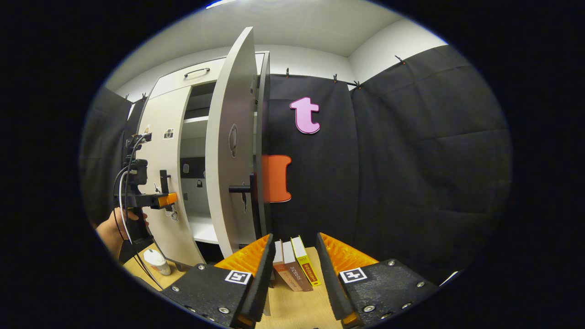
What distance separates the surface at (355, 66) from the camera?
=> About 1462 mm
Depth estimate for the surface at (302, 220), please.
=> About 863 mm
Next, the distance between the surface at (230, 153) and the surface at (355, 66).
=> About 2278 mm
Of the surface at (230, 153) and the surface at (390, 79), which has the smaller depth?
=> The surface at (230, 153)
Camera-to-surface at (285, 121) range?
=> About 852 mm
